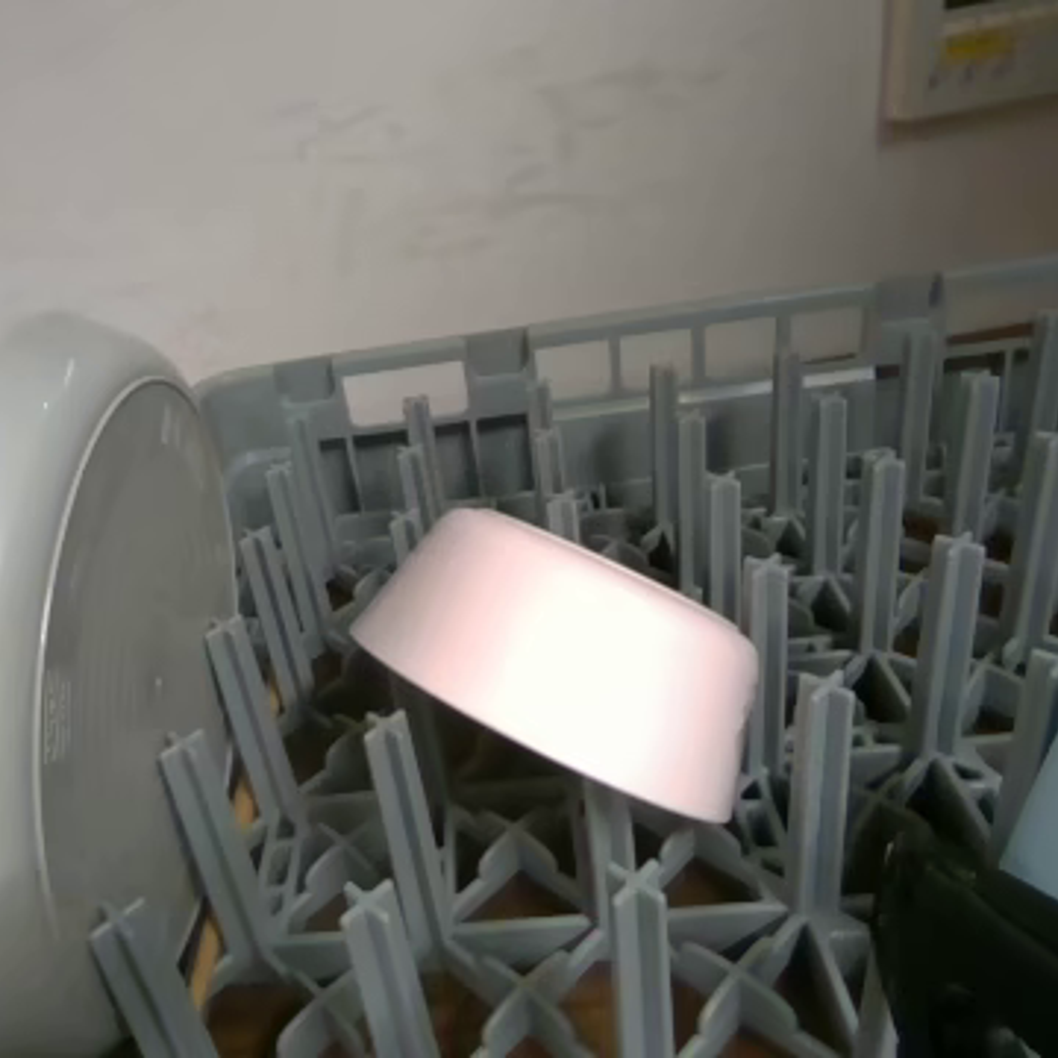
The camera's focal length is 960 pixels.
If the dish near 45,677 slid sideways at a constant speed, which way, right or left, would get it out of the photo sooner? left
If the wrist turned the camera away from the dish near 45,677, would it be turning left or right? right
